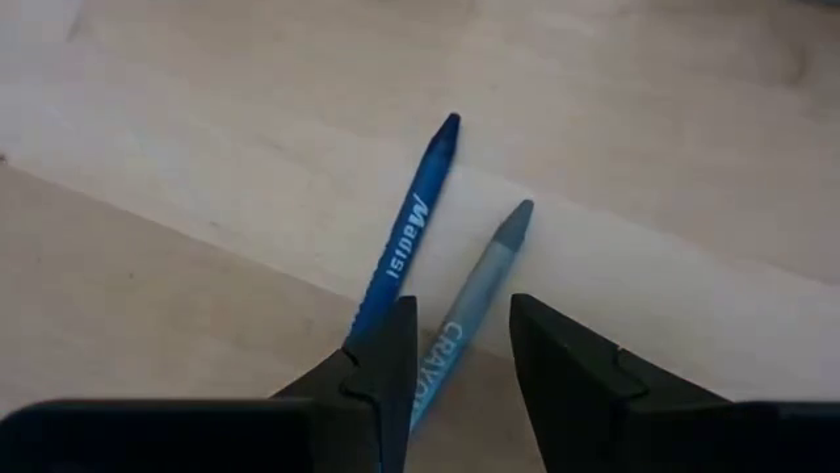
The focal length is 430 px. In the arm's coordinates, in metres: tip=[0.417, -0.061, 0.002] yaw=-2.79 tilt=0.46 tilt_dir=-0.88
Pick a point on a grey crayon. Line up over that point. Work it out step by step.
Grey crayon: at (475, 292)
Where the gripper would land: (465, 307)
Offset right in the picture ≈ 0.003 m
Offset up in the picture ≈ 0.004 m
Picture right, in the arm's axes = (cos(yaw), sin(yaw)) = (cos(-2.79), sin(-2.79)) = (-0.939, -0.344)
Picture up, in the arm's axes = (-sin(yaw), cos(yaw)) = (0.344, -0.939)
Move = offset right × picture right + offset up × picture up = 0.003 × (-0.939, -0.344) + 0.004 × (0.344, -0.939) = (-0.001, -0.005) m
Target = tip + move = (0.417, -0.061) + (-0.001, -0.005) = (0.416, -0.066) m
Length of the move = √((-0.001)² + (-0.005)²) = 0.005 m
Lined up before moving (within 0.02 m)? 0.005 < 0.02, so yes
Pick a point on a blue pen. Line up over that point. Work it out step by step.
Blue pen: at (402, 250)
Where the gripper would land: (465, 307)
Offset right in the picture ≈ -0.018 m
Offset up in the picture ≈ 0.016 m
Picture right, in the arm's axes = (cos(yaw), sin(yaw)) = (cos(-2.79), sin(-2.79)) = (-0.939, -0.344)
Picture up, in the arm's axes = (-sin(yaw), cos(yaw)) = (0.344, -0.939)
Move = offset right × picture right + offset up × picture up = -0.018 × (-0.939, -0.344) + 0.016 × (0.344, -0.939) = (0.022, -0.009) m
Target = tip + move = (0.417, -0.061) + (0.022, -0.009) = (0.439, -0.070) m
Length of the move = √(0.022² + (-0.009)²) = 0.024 m
Lined up before moving (within 0.02 m)? 0.024 ≥ 0.02, so no
